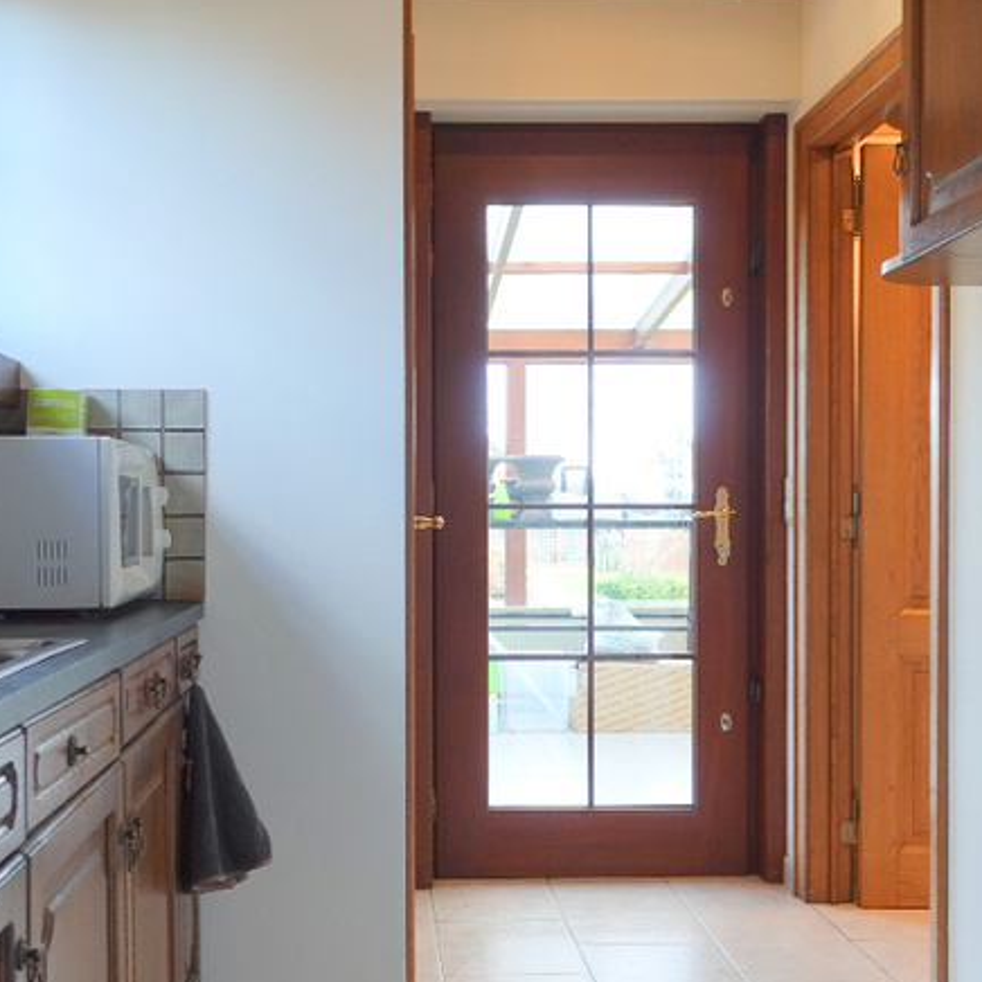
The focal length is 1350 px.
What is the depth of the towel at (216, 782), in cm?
231.9
